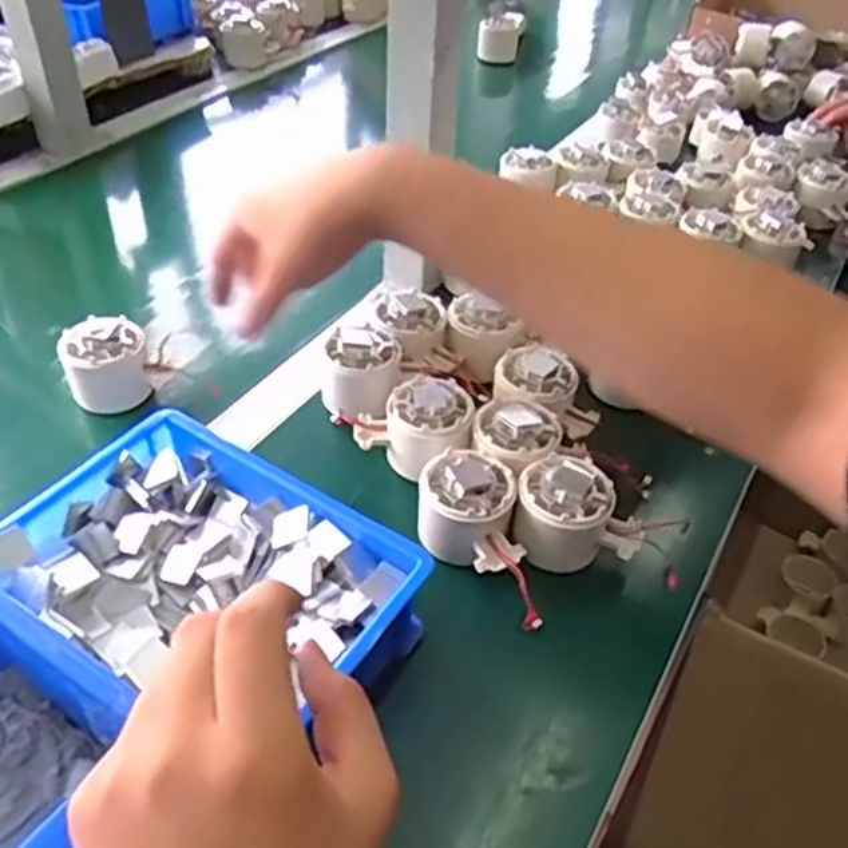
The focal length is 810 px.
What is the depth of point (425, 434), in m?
0.523
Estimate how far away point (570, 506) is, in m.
0.474
